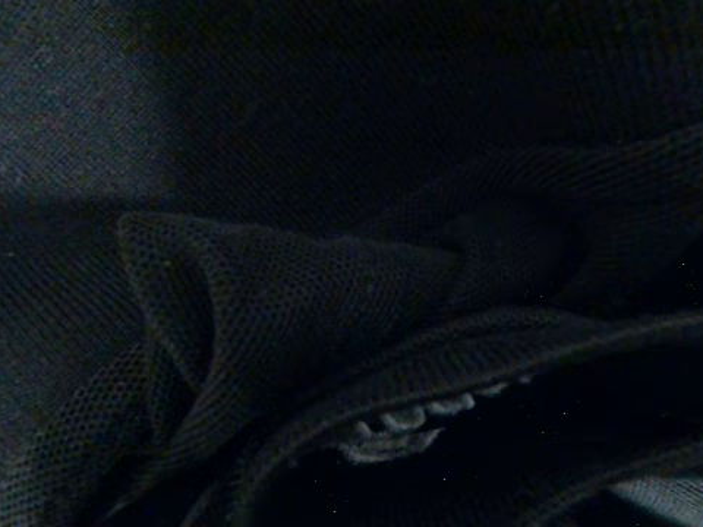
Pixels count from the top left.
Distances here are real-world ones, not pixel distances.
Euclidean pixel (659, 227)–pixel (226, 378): 3.0 in
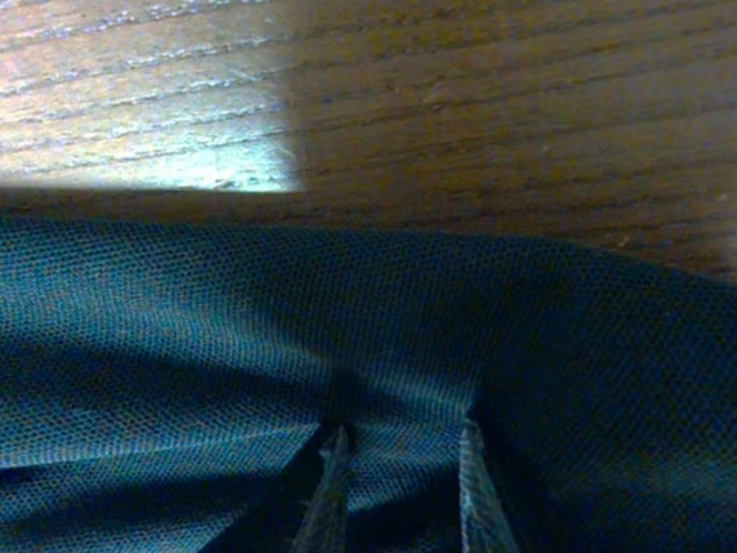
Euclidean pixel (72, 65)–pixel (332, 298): 2.0 in
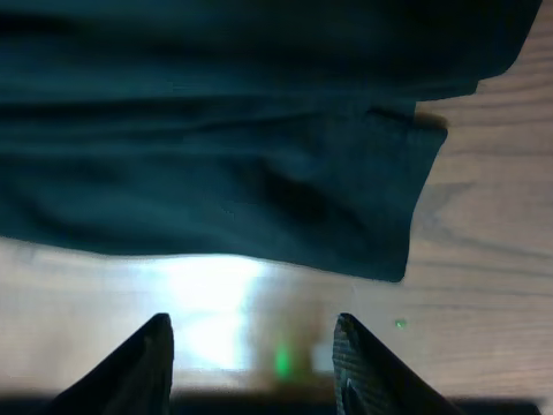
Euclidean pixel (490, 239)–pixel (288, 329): 5.4 in
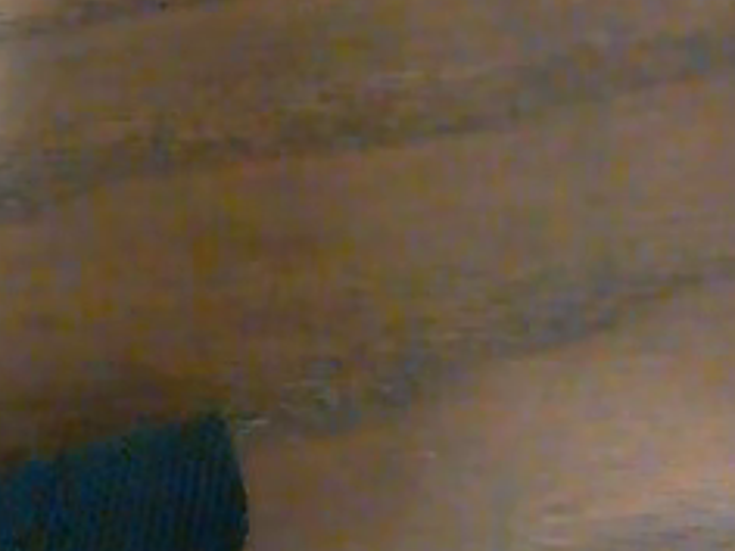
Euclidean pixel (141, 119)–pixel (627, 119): 1.6 in
